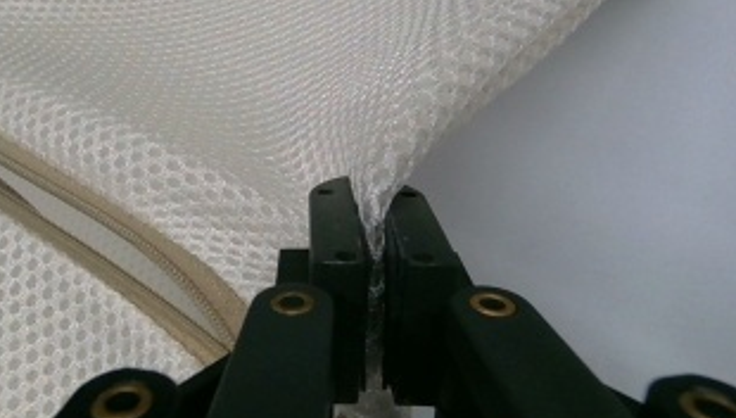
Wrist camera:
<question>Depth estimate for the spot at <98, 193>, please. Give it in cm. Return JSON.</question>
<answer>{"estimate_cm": 13.3}</answer>
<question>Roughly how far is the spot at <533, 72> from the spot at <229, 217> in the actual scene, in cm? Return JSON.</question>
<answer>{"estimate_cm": 12.5}</answer>
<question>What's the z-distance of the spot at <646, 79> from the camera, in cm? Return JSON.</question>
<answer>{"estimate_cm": 18.3}</answer>
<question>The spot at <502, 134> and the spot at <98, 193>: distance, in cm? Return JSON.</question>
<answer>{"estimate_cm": 12.7}</answer>
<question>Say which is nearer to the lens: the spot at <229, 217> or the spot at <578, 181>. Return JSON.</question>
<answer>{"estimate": "spot at <229, 217>"}</answer>
